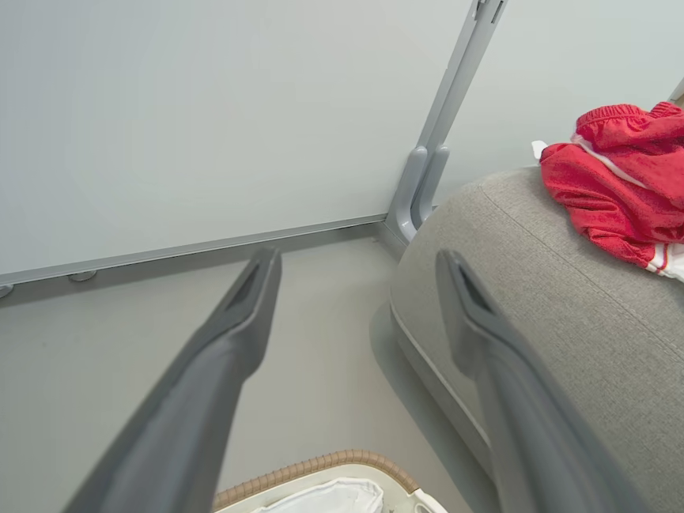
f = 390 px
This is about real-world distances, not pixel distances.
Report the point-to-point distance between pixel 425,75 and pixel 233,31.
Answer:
Straight line: 331 mm.
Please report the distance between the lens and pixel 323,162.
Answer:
Roughly 637 mm.
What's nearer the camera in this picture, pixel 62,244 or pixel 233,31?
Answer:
pixel 233,31
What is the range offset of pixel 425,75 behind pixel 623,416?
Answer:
Something like 303 mm.
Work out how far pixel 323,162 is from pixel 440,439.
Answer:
Straight line: 464 mm.
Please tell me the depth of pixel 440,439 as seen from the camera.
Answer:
Around 560 mm.
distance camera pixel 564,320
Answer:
359 mm.
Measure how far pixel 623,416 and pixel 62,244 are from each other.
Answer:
I'd say 654 mm.
